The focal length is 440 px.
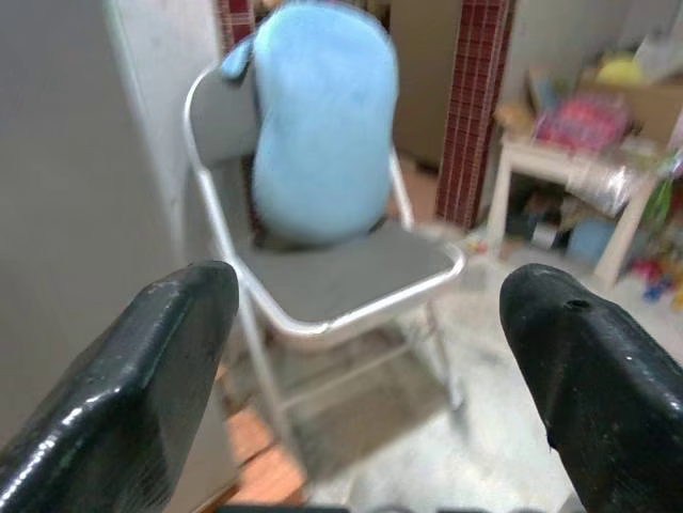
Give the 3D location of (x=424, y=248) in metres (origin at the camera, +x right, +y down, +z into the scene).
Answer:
(0.169, -0.017, 0.882)

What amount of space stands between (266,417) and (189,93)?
0.697m

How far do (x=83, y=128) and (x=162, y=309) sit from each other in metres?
0.367

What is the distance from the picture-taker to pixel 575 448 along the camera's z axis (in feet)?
0.240

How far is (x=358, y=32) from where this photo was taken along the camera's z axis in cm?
86.4

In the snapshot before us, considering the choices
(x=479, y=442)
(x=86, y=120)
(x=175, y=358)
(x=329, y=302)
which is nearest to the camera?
(x=175, y=358)

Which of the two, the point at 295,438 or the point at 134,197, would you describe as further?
the point at 295,438

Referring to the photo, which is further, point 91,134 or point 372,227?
point 372,227

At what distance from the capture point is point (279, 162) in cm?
82.3

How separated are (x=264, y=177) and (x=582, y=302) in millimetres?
786

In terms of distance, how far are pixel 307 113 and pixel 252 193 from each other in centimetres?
18.6

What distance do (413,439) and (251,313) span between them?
0.461 m

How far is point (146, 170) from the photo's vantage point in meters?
0.404

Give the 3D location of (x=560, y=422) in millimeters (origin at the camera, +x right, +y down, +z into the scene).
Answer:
(39, 30, 77)

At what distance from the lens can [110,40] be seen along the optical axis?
0.347 metres

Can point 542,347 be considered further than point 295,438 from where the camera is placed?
No

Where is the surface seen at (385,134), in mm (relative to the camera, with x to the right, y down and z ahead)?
(95, -259, 917)

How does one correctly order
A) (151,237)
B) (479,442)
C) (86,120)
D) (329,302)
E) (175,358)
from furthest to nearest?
(479,442), (329,302), (151,237), (86,120), (175,358)

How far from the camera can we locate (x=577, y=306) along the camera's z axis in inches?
3.02

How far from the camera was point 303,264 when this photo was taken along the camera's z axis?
0.857m

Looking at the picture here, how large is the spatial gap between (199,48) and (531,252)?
125.6 centimetres

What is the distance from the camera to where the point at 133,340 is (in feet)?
0.213

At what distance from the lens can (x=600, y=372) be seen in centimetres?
6.7
